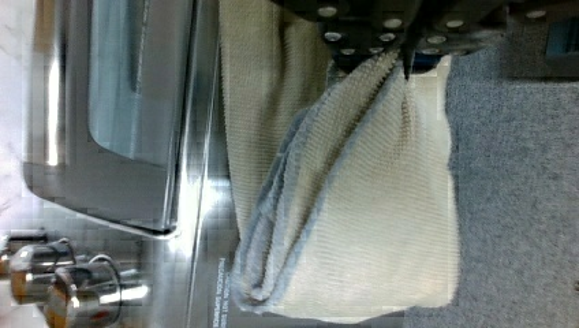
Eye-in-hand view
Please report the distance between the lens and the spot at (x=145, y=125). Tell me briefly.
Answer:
The spot at (x=145, y=125) lies at roughly 0.206 m from the camera.
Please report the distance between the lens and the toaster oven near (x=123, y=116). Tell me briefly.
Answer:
The toaster oven near (x=123, y=116) lies at roughly 0.203 m from the camera.
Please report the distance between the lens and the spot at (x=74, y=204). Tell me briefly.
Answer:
The spot at (x=74, y=204) lies at roughly 0.169 m from the camera.
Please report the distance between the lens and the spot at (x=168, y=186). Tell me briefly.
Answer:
The spot at (x=168, y=186) lies at roughly 0.201 m from the camera.
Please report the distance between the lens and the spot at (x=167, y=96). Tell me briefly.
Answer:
The spot at (x=167, y=96) lies at roughly 0.204 m from the camera.
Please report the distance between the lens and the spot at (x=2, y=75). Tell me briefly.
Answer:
The spot at (x=2, y=75) lies at roughly 0.332 m from the camera.
